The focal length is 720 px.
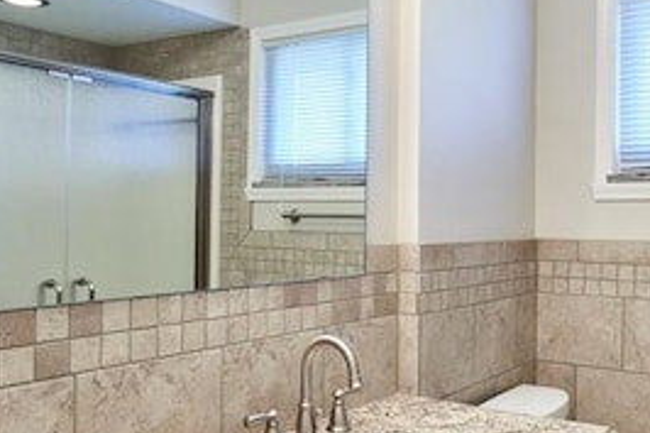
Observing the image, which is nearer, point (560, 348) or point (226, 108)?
point (226, 108)

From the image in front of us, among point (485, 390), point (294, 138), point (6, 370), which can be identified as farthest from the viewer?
point (485, 390)

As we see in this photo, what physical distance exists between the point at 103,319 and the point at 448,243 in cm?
108

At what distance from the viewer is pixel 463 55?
2.09 metres

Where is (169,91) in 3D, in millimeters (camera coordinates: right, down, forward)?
(-286, -235, 1381)

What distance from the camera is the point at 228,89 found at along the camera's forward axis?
1.48m

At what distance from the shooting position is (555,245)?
2.48 metres

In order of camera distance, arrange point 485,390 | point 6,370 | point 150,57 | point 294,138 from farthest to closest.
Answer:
point 485,390 > point 294,138 > point 150,57 > point 6,370

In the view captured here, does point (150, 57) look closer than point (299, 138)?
Yes

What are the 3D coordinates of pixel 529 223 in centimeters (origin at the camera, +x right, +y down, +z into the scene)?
(72, 2, 248)

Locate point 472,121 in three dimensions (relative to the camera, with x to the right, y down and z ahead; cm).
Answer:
(45, -29, 215)

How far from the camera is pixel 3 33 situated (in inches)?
44.4

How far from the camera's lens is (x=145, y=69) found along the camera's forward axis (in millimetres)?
1341

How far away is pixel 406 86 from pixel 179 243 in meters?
0.83

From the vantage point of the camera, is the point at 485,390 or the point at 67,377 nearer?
the point at 67,377

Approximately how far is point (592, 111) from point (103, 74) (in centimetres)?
173

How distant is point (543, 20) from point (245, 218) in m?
1.55

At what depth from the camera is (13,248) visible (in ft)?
3.70

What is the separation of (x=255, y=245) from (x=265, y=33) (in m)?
0.46

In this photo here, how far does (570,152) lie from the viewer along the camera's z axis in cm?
246

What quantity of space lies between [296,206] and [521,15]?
128 cm

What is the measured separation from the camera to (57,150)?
3.93 ft

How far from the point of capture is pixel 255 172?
155 cm
